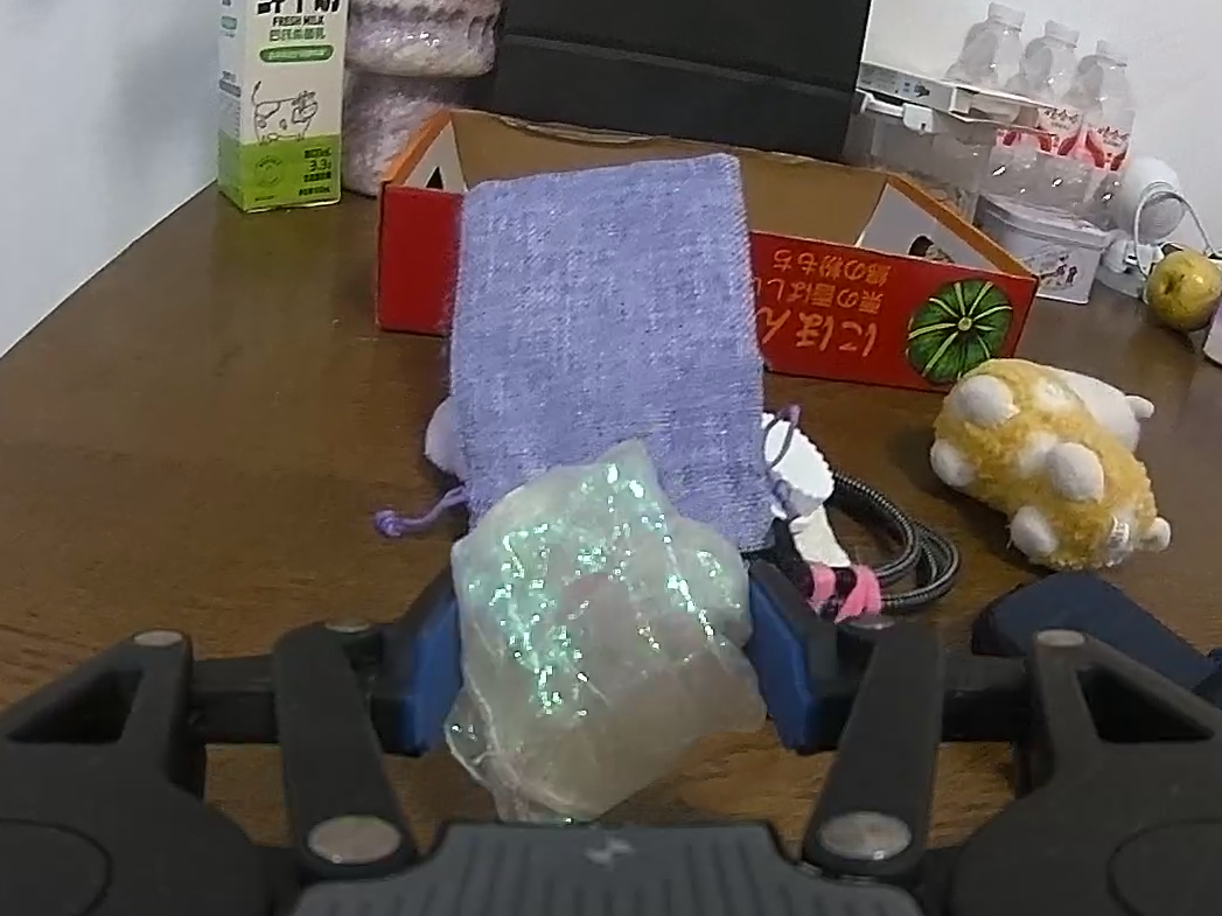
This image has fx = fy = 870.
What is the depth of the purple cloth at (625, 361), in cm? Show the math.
True span ≈ 9.4 cm
Edge pixels: (451, 378), (758, 349)
Apparent span = √((758 - 451)² + (378 - 349)²) = 308 px
Depth = focal length × true span / apparent span = 870 × 9.4 / 308 = 26.6 cm
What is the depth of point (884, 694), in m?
0.08
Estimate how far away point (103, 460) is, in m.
0.27
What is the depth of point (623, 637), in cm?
13.0
